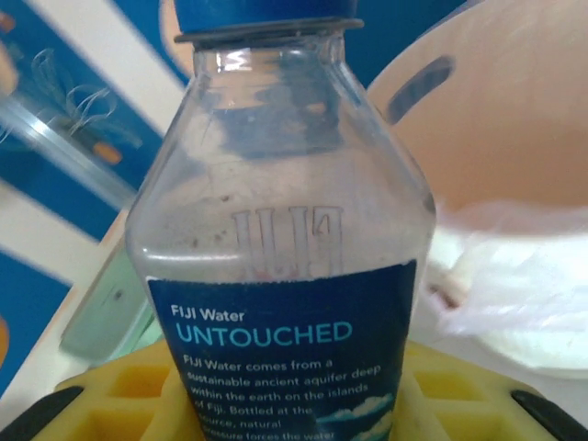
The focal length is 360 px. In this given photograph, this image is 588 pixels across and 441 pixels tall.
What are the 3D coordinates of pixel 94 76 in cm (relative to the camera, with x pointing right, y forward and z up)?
(-33.2, 59.9, 24.1)

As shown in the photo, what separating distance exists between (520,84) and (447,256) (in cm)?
24.5

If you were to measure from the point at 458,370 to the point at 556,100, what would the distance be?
38.1cm

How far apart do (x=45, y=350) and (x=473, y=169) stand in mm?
851

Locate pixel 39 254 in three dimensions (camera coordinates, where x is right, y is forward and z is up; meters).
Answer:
(-0.524, 0.740, -0.071)

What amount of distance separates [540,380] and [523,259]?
0.298m

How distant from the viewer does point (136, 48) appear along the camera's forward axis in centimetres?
52.6

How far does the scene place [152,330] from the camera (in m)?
0.686

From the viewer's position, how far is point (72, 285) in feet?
2.591

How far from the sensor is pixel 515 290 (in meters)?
0.191

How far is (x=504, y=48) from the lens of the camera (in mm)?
320

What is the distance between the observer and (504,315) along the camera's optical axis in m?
0.218

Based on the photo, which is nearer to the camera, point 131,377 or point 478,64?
point 131,377

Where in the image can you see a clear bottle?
(286, 230)

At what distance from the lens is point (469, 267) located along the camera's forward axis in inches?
7.44

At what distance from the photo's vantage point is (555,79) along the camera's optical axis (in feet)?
1.080

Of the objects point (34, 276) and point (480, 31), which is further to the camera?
point (34, 276)

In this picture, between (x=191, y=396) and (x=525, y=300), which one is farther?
(x=525, y=300)
